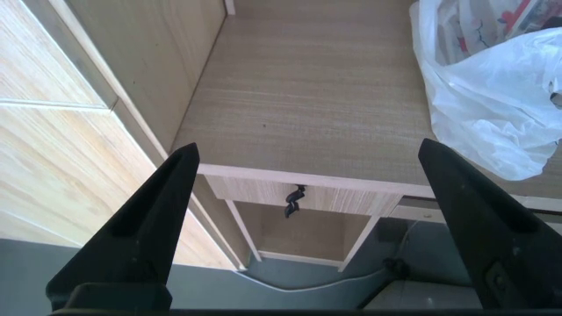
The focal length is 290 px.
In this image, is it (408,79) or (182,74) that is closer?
(182,74)

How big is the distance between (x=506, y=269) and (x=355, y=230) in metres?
0.614

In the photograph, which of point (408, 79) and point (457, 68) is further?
point (408, 79)

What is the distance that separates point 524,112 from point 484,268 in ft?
0.946

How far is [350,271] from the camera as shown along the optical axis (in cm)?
92.3

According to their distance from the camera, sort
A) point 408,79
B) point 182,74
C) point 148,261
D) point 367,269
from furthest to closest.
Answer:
point 367,269, point 408,79, point 182,74, point 148,261

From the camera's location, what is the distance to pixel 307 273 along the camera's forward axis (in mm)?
926

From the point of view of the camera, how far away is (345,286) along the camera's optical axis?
2.957ft

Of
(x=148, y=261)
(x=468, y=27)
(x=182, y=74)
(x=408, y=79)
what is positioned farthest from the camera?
(x=468, y=27)

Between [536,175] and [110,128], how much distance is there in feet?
1.587

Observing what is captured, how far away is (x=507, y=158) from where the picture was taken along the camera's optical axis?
0.965 ft

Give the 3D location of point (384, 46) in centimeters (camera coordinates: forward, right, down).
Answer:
(45.9, 17.0, -19.0)

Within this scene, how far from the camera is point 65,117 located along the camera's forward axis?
284mm

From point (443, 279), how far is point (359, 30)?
81.5 cm

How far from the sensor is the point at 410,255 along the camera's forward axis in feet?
3.069

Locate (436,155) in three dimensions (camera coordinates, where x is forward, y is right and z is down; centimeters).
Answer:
(11.4, 6.3, -0.3)

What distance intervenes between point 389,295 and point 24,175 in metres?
0.940

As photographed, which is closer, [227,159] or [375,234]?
[227,159]

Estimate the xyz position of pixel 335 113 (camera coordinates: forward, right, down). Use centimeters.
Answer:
(39.0, 7.6, -6.9)

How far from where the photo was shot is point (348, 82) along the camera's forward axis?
42.1 cm

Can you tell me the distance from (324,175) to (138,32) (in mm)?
248

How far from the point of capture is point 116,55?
254 millimetres

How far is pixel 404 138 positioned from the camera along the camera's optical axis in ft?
1.197
